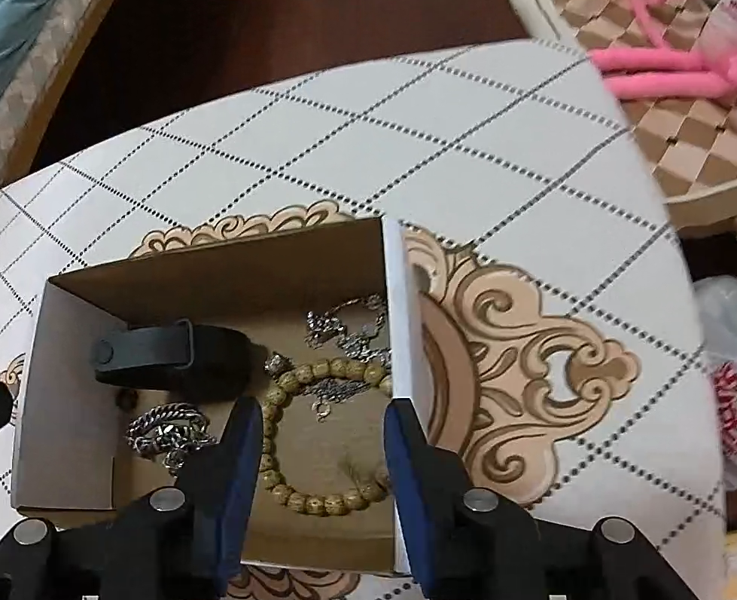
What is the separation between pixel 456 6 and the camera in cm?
95.7

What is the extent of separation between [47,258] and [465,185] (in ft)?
1.038

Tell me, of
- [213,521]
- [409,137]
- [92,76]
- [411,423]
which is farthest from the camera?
[92,76]

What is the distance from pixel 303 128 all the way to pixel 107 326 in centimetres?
17.4

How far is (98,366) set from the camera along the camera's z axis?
7.38 inches

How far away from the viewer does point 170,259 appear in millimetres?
187

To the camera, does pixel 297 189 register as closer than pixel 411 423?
No

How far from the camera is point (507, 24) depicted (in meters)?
0.903

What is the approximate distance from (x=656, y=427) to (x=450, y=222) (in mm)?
147

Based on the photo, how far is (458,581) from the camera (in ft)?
0.218

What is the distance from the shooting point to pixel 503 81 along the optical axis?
0.265 metres

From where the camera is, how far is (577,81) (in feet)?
0.834

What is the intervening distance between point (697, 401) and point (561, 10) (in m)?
0.632

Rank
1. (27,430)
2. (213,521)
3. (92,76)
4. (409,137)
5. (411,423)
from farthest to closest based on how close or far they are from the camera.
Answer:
(92,76), (409,137), (27,430), (411,423), (213,521)

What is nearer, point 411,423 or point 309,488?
point 411,423

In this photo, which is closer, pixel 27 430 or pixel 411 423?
pixel 411 423

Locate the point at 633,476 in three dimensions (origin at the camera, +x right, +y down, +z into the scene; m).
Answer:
(0.121, 0.078, 0.174)

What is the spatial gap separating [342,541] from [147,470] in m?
0.116

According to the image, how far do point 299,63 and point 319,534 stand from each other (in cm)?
104.2

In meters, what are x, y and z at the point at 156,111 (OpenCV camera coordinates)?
(-0.542, -0.493, 1.043)

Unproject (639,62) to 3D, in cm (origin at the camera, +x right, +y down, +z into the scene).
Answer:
(37.7, -31.6, 49.1)

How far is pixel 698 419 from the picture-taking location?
0.174m

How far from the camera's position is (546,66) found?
0.865 feet
